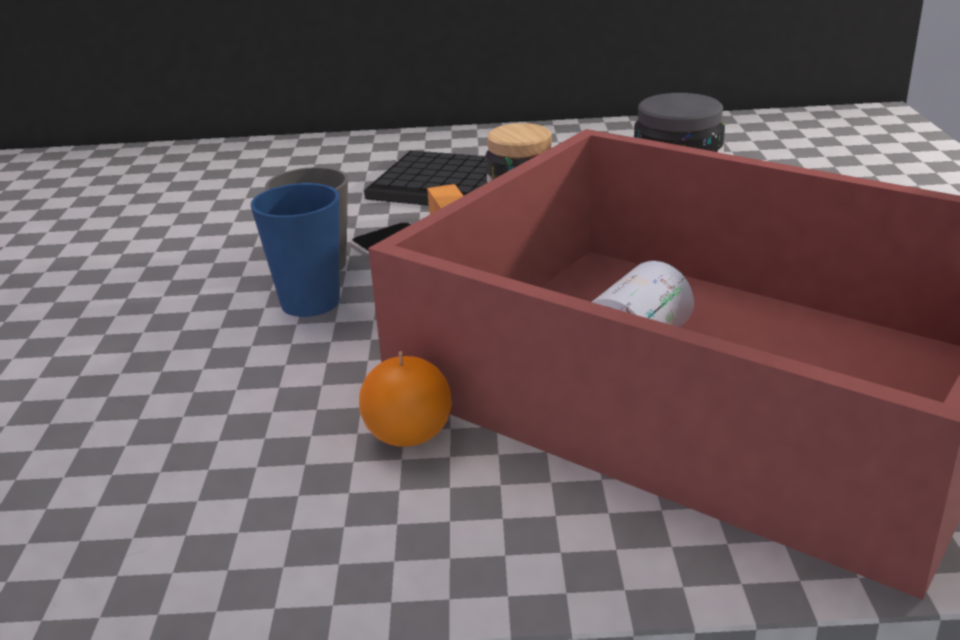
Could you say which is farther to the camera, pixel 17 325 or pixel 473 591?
pixel 17 325

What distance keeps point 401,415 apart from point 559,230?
30.1 cm

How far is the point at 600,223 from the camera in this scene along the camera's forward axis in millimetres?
933

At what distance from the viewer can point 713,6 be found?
1.267 meters

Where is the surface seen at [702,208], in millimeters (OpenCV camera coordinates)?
(194, -97, 860)

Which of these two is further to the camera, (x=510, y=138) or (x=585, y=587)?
(x=510, y=138)

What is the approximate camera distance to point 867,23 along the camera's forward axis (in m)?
1.282

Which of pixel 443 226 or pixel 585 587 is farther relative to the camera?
pixel 443 226

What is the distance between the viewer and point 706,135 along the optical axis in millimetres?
889

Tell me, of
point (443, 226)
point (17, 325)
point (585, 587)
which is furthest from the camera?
point (17, 325)

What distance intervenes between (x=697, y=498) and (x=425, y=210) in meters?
0.543

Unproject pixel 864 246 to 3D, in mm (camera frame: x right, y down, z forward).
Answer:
(306, -59, 787)

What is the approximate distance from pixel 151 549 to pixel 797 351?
49.8 cm

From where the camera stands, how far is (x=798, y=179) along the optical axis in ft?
2.613

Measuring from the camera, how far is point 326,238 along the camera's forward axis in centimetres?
84.1

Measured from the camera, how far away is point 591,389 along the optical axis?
0.635 m

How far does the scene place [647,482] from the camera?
0.640m

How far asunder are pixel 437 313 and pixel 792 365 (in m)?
0.251

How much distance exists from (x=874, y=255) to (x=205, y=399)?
0.538 metres

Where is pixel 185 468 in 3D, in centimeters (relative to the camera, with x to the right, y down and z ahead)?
(-20.5, 10.4, 68.9)

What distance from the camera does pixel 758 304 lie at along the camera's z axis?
84.8 cm

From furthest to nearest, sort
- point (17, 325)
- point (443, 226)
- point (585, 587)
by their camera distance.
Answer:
point (17, 325) → point (443, 226) → point (585, 587)

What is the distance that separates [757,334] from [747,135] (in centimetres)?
50.2
